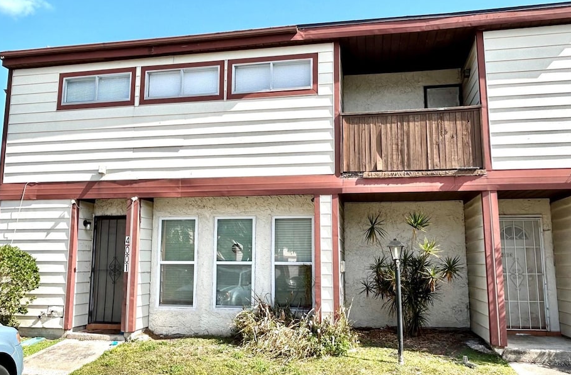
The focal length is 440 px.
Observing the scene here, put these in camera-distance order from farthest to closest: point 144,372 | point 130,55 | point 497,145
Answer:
point 130,55
point 497,145
point 144,372

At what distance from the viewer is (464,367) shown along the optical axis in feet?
21.7

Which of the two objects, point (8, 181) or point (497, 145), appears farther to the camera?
point (8, 181)

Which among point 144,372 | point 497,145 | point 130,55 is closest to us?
point 144,372

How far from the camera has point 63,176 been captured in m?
9.31

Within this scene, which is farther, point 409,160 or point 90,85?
point 90,85

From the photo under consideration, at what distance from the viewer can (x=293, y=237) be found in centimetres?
889

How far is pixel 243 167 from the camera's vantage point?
8702 millimetres

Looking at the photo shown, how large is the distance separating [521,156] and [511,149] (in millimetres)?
209

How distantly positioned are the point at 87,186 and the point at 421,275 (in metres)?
7.03

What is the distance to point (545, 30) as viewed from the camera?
7961 mm

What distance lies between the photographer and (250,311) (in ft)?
27.1

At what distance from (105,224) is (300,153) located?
15.4ft

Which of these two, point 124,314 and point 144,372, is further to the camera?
point 124,314

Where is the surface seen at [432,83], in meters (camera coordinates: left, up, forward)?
(-3.41, 2.40, 10.02)

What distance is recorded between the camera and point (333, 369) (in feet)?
21.4

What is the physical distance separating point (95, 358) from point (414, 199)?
6.86m

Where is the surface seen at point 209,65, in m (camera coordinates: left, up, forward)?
(1.59, 2.55, 9.11)

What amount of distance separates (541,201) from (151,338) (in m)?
8.45

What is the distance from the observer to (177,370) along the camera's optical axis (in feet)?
21.7

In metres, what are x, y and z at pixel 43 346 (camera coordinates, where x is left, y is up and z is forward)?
(4.48, -2.93, 8.21)

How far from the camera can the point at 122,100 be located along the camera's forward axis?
9.37 metres

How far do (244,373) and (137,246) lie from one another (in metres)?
3.72
